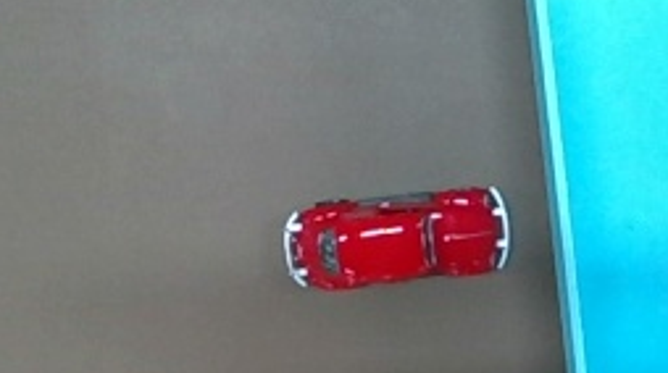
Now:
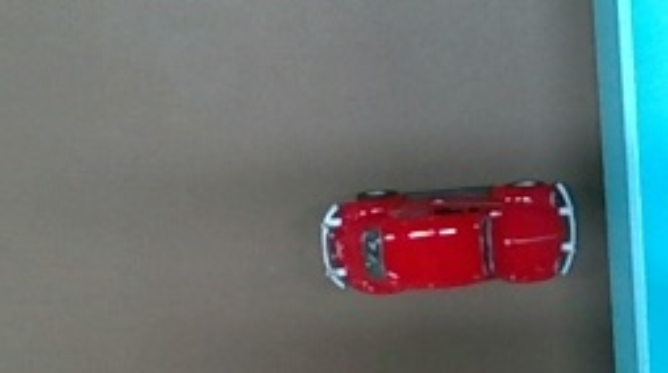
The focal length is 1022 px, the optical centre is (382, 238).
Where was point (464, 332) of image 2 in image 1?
[427, 325]
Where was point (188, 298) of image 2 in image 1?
[179, 301]
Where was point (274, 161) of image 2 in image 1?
[254, 176]
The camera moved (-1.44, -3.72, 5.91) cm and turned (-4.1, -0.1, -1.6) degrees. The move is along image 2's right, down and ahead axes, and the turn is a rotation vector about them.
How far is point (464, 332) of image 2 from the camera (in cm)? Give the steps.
Match in image 1: (427, 325)
Lens distortion: small
Without the rotation = (427, 325) rotated by (4.1, 0.1, 1.6) degrees = (427, 253)
Shift in y = 253 - 332 = -79 px
Pixels from centre = 253 - 238 = 15 px
Depth = (focal length * move down - pixels from centre * move ahead) / shift = (1022 * (-3.72) - 15 * 5.91) / (-79) = (-3801.84 - 88.65) / (-79) = -3890.49 / (-79) = 49.2 cm
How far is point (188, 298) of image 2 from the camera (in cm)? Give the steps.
Match in image 1: (179, 301)
Lens distortion: small
Without the rotation = (179, 301) rotated by (4.1, 0.1, 1.6) degrees = (181, 222)
Shift in y = 222 - 298 = -76 px
Pixels from centre = 222 - 238 = -16 px
Depth = (focal length * move down - pixels from centre * move ahead) / shift = (1022 * (-3.72) - (-16) * 5.91) / (-76) = (-3801.84 - (-94.56)) / (-76) = -3707.28 / (-76) = 48.8 cm
